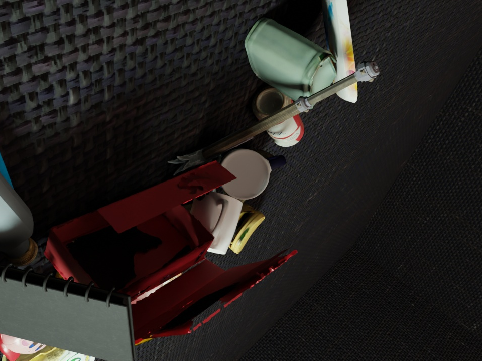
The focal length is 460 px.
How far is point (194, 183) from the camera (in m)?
0.709
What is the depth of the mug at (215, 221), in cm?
74.3
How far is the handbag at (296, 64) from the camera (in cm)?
67.4
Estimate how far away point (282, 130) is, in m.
0.809
